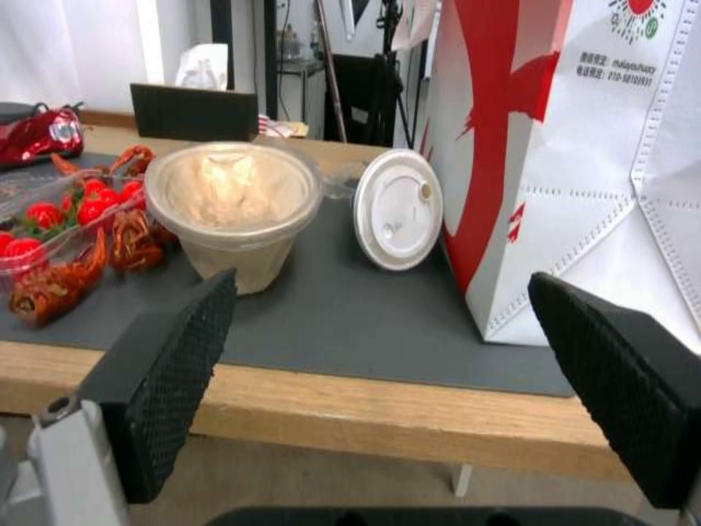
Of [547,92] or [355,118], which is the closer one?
[547,92]

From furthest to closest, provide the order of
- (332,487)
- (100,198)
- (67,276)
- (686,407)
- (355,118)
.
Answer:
(355,118)
(332,487)
(100,198)
(67,276)
(686,407)

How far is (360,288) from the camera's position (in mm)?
323

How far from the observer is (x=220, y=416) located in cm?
21.6

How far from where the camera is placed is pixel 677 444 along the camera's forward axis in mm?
68

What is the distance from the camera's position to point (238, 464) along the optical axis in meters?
1.04

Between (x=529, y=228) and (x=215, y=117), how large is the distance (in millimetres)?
653

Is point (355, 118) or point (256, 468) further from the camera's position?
point (355, 118)

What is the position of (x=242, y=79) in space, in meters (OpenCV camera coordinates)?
(-0.344, -0.431, 1.099)

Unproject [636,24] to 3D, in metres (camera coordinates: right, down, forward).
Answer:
(0.170, -0.106, 0.207)

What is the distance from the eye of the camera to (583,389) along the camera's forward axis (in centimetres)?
9.6

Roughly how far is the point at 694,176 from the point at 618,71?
8.1 centimetres

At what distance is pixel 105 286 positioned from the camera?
0.31m

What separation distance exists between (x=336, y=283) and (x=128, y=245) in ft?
0.64

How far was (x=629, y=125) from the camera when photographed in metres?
0.23

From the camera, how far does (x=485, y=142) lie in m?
0.28

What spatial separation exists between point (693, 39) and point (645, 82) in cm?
2.8

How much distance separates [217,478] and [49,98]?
2.751 ft

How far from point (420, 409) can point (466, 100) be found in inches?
8.33

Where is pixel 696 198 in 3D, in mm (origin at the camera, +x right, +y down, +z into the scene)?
(235, -33, 237)

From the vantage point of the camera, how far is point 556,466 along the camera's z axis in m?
0.21

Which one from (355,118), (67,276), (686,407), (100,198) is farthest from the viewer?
(355,118)

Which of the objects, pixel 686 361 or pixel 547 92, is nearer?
pixel 686 361
